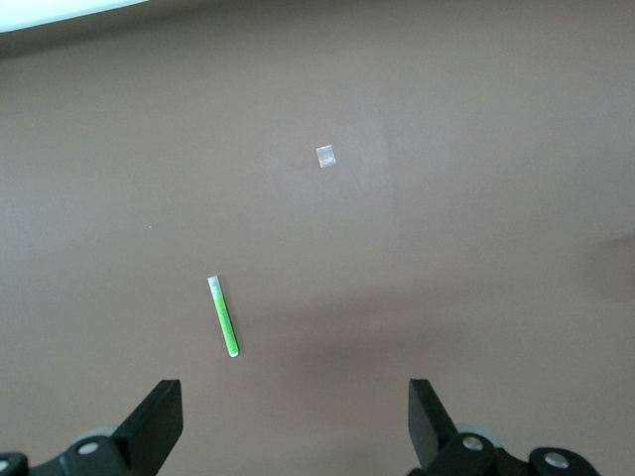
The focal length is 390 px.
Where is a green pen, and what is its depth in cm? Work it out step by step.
Pixel: (223, 315)
Endpoints: (212, 276), (235, 356)
Span in pixels = sqrt((235 - 212)^2 + (356 - 276)^2) = 83 px
Physical span: about 13.4 cm
Distance from the camera = focal length * physical span / span in pixels = 390 * 13.4 / 83 = 63.0 cm
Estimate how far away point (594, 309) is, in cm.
55.5
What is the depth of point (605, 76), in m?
0.53
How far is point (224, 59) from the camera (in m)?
0.58
